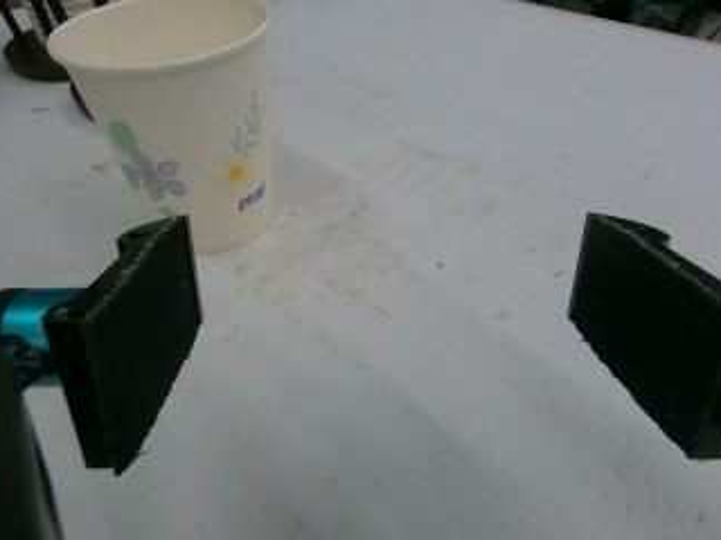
In this photo, does point (336,266) lie less than 9 centimeters from the point the shot was taken from?
A) No
B) Yes

A

Please identify which of the cup at (172,122) and point (562,102) is nearest the camera.
A) point (562,102)
B) the cup at (172,122)

B

I need the actual distance from point (395,469) to the cup at (172,122), not the on-screen one.
A) 21.9 centimeters
B) 12.3 centimeters

B

